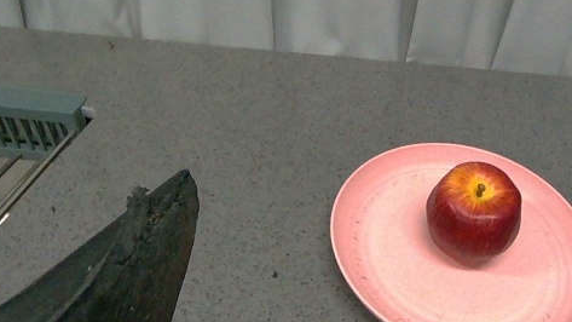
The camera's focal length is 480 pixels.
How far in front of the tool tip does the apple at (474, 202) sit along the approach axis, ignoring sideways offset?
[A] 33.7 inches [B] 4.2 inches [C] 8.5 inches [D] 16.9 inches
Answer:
[C] 8.5 inches
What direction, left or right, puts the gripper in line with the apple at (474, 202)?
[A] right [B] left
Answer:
[A] right
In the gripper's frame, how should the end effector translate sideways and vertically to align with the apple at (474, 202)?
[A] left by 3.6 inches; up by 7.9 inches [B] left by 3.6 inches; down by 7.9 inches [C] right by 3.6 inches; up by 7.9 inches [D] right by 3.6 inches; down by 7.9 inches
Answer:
[D] right by 3.6 inches; down by 7.9 inches
